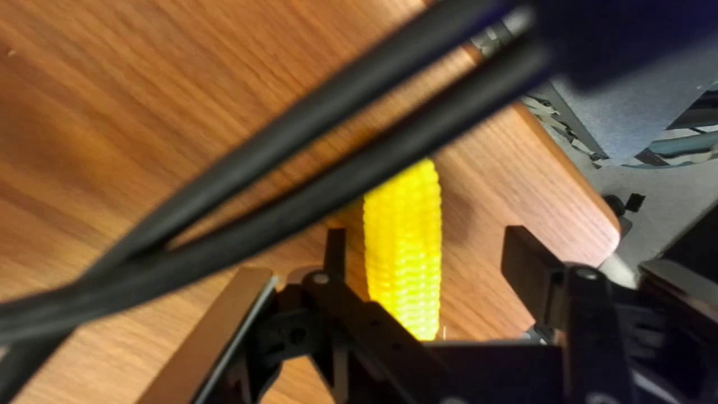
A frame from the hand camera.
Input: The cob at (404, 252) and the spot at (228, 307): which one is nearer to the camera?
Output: The spot at (228, 307).
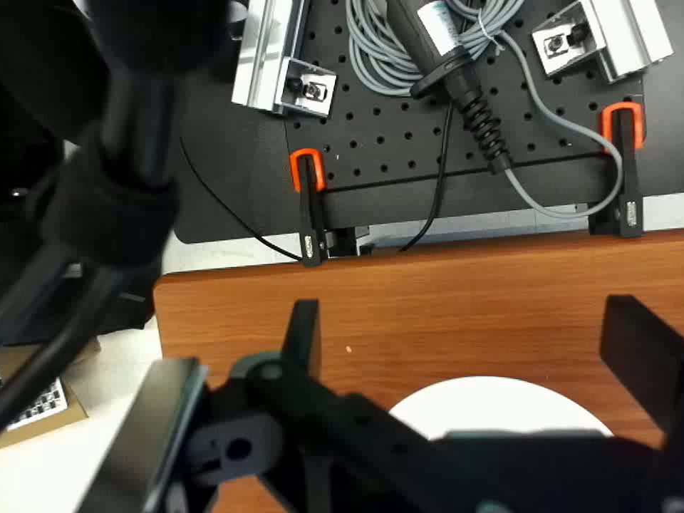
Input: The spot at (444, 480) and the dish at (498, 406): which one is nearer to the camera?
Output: The spot at (444, 480).
